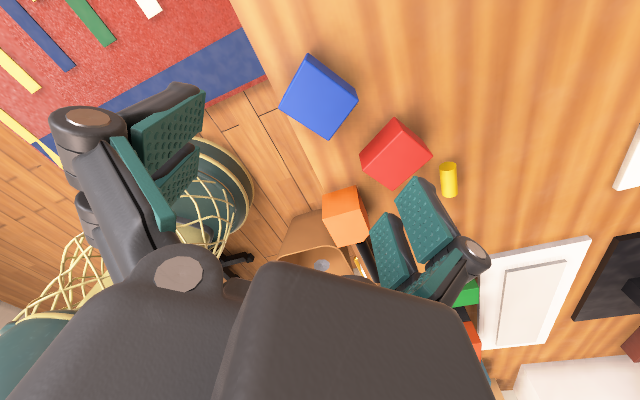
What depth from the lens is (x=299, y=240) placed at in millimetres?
1227

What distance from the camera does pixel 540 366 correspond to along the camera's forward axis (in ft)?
2.43

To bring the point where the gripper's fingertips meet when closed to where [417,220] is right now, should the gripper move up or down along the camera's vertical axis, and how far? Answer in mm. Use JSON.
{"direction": "down", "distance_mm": 24}

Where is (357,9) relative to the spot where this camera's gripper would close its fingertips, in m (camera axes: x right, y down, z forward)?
(0.042, -0.153, 0.074)

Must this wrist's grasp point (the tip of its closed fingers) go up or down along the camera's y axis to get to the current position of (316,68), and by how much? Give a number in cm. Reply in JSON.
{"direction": "up", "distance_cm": 9.9}

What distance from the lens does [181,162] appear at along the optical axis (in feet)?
0.37

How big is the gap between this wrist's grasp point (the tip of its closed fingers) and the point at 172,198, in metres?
0.07

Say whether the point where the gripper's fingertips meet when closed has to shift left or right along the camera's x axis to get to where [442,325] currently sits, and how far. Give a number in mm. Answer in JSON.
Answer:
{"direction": "right", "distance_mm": 26}

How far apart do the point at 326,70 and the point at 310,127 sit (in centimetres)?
5.3

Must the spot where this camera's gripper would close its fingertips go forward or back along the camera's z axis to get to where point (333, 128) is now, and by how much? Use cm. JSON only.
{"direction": "forward", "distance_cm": 10.2}

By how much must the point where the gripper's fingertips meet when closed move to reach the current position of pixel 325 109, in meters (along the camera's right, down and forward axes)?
(0.014, -0.072, 0.090)

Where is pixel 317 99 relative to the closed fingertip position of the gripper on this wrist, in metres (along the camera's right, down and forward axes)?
(0.007, -0.079, 0.085)

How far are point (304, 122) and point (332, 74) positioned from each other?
51 millimetres

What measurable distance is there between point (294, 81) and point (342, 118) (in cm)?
5.5

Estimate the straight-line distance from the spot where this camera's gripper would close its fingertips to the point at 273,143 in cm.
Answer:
106.5

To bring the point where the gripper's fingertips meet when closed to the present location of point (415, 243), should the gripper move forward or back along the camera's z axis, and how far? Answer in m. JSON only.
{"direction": "back", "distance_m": 0.020}

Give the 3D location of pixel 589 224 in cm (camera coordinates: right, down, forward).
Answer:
(41.6, 3.8, 36.8)

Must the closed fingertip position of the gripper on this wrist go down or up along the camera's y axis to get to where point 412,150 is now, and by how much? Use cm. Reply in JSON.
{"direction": "up", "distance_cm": 3.8}

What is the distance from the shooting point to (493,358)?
0.73 meters

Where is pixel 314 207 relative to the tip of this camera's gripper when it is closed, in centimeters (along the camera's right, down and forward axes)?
(-2.3, 5.8, 126.4)
